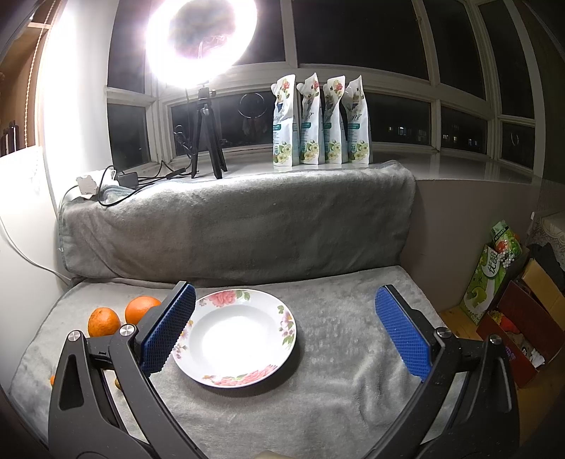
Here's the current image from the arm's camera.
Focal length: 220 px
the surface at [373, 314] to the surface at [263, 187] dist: 27.4 cm.
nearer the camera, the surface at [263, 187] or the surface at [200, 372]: The surface at [200, 372].
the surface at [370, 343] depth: 25.6 cm.
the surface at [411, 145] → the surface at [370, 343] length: 121.4 cm.
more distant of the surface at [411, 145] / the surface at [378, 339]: The surface at [411, 145].
